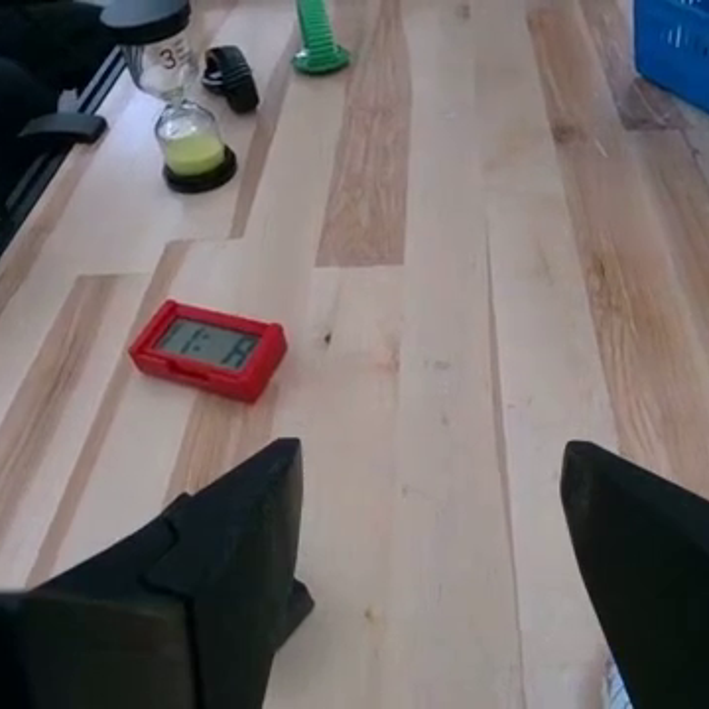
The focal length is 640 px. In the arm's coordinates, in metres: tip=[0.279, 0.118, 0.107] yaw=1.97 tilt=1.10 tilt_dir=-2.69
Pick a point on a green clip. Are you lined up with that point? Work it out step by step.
Green clip: pixel (322, 58)
Where the gripper would land if it went straight down: (447, 680)
Error right in the image ~ -0.061 m
Error up in the image ~ 0.416 m
Image right, in the arm's axes = (cos(yaw), sin(yaw)) = (cos(1.97), sin(1.97)) = (-0.389, 0.921)
Image up, in the arm's axes = (-sin(yaw), cos(yaw)) = (-0.921, -0.389)
Move = error right * image right + error up * image up = -0.061 * (-0.389, 0.921) + 0.416 * (-0.921, -0.389) = (-0.359, -0.218) m
New position = tip + move = (0.279, 0.118) + (-0.359, -0.218) = (-0.080, -0.100) m
Length of the move = sqrt((-0.359)**2 + (-0.218)**2) = 0.420 m
Lined up (within 0.02 m)? 0.420 >= 0.02, so no
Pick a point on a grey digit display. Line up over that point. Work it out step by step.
Grey digit display: pixel (217, 345)
Where the gripper would land if it went straight down: (447, 680)
Error right in the image ~ -0.093 m
Error up in the image ~ 0.139 m
Image right, in the arm's axes = (cos(yaw), sin(yaw)) = (cos(1.97), sin(1.97)) = (-0.389, 0.921)
Image up, in the arm's axes = (-sin(yaw), cos(yaw)) = (-0.921, -0.389)
Move = error right * image right + error up * image up = -0.093 * (-0.389, 0.921) + 0.139 * (-0.921, -0.389) = (-0.092, -0.140) m
New position = tip + move = (0.279, 0.118) + (-0.092, -0.140) = (0.187, -0.022) m
Length of the move = sqrt((-0.092)**2 + (-0.140)**2) = 0.168 m
Lined up before moving (within 0.02 m)? 0.168 >= 0.02, so no
